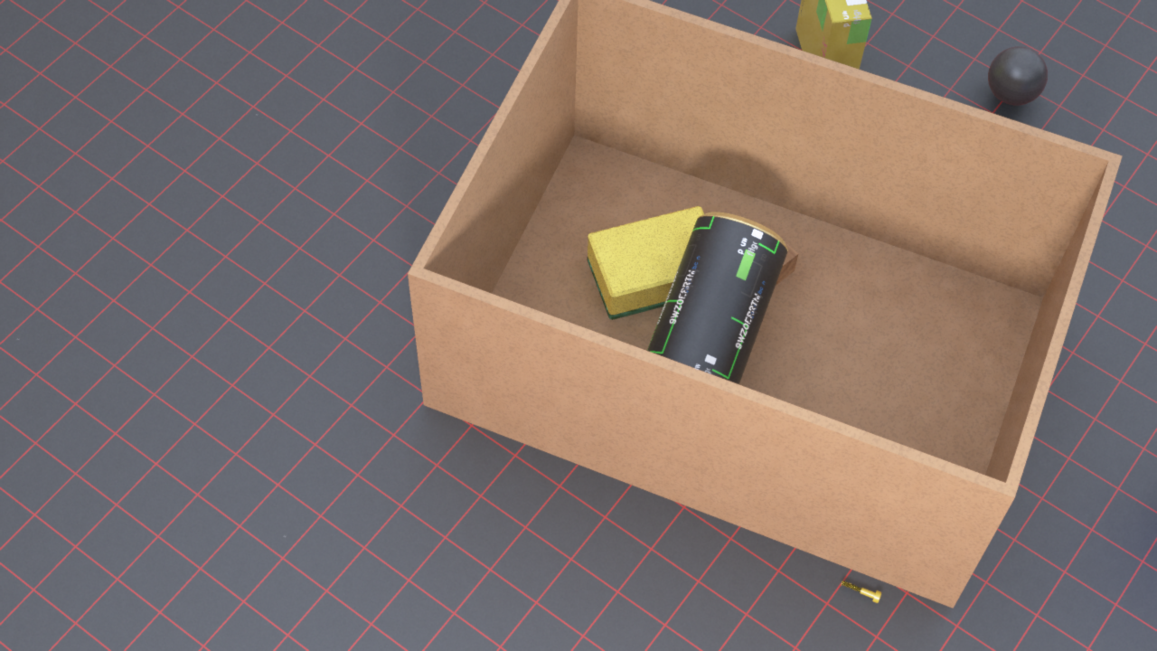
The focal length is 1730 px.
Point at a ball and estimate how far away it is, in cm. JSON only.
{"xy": [1018, 75], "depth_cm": 130.6}
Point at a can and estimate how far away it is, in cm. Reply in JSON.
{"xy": [719, 295], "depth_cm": 114.6}
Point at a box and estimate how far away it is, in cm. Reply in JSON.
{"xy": [834, 29], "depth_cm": 127.3}
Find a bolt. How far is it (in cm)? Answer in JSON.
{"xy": [863, 591], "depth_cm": 112.8}
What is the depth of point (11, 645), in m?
1.10
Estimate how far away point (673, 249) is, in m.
1.22
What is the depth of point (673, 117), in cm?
124.8
